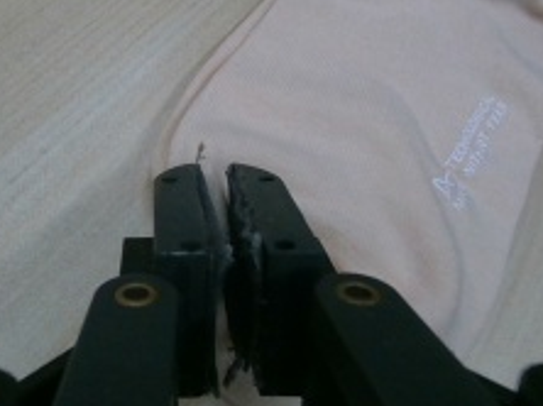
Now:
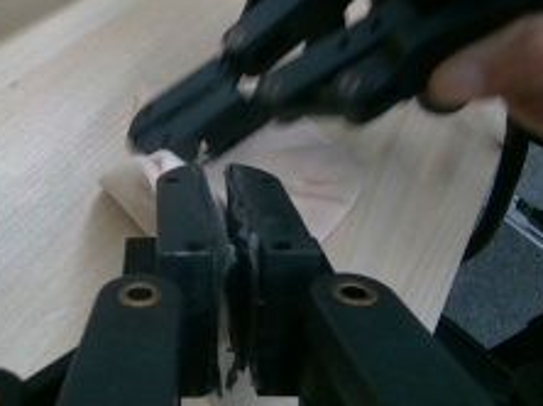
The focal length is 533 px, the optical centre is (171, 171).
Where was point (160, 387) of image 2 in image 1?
on the gripper
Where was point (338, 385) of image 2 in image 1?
on the gripper
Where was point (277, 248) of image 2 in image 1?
on the gripper
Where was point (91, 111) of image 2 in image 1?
out of view
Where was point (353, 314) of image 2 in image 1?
on the gripper
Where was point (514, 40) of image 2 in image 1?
out of view
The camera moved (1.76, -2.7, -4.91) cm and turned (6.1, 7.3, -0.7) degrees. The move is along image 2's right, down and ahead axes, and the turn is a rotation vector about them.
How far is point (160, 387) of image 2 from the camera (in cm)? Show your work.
In image 1: it moves with the camera, so can't triangulate
Depth by eye ≈ 5.5 cm
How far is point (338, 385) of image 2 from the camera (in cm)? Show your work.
In image 1: it moves with the camera, so can't triangulate
Depth by eye ≈ 6.1 cm
